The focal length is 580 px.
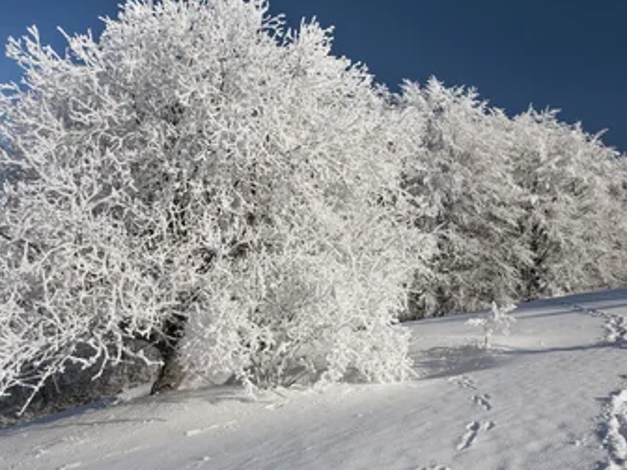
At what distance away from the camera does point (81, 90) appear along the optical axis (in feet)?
29.3

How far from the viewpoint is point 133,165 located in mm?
8745

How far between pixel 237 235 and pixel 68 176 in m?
2.45

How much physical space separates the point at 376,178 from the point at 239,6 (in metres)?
3.55

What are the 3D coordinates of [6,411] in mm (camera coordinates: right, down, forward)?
(-10943, 6279, 20517)

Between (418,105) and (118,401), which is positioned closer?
(118,401)

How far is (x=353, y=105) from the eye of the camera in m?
10.0

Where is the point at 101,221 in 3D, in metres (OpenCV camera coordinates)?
(-2.83, -0.19, 7.73)

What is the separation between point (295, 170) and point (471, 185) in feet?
48.9

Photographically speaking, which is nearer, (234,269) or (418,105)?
(234,269)

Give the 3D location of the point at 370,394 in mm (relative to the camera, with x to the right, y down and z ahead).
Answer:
(721, 2026, 7365)

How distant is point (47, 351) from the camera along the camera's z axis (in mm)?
7680

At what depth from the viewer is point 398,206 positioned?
1048 cm

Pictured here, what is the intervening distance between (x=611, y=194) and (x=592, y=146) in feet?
15.1

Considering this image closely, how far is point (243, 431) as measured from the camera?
21.5 ft

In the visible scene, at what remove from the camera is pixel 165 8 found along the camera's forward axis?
938 centimetres

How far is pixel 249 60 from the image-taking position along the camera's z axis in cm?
885

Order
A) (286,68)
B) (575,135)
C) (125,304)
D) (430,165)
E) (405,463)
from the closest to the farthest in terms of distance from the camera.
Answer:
(405,463)
(125,304)
(286,68)
(430,165)
(575,135)

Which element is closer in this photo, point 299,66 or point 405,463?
point 405,463

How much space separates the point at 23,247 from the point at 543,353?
7.60m

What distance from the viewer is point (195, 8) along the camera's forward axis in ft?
31.2

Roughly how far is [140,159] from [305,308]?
3330 millimetres

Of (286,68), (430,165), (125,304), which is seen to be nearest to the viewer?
(125,304)
